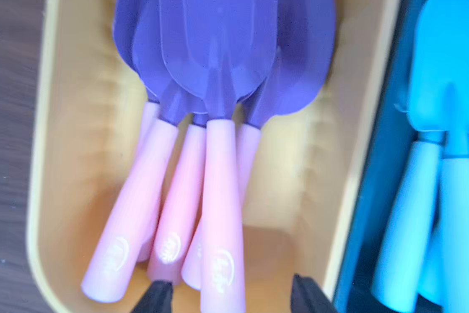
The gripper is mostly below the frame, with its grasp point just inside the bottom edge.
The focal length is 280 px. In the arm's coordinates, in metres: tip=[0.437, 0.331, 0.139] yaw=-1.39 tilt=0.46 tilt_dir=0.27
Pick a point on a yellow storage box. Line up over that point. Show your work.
Yellow storage box: pixel (51, 100)
Where the gripper would land: (234, 230)
Gap right in the image ≈ -0.097 m
Gap up in the image ≈ 0.068 m
Image right, in the arm's axes = (cos(yaw), sin(yaw)) = (cos(-1.39), sin(-1.39)) = (0.180, -0.984)
Image up, in the arm's axes = (-sin(yaw), cos(yaw)) = (0.984, 0.180)
Move = gap right · image right + gap up · image up = -0.097 · (0.180, -0.984) + 0.068 · (0.984, 0.180) = (0.049, 0.108) m
Target = tip + move = (0.437, 0.331) + (0.049, 0.108) = (0.486, 0.439) m
Distance to move = √(0.049² + 0.108²) = 0.119 m
Already lined up (within 0.02 m)? 0.119 ≥ 0.02, so no
